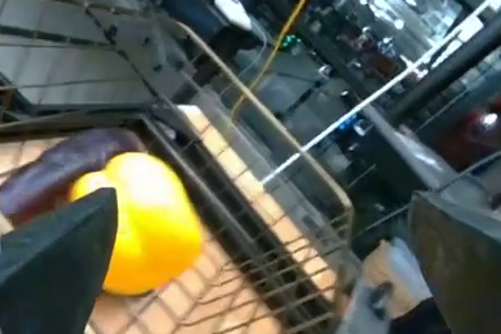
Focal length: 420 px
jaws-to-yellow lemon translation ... 0.047 metres to the left, then 0.063 metres down, then 0.103 metres forward.
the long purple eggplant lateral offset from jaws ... 0.105 metres to the left.
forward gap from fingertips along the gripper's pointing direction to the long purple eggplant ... 0.129 metres.
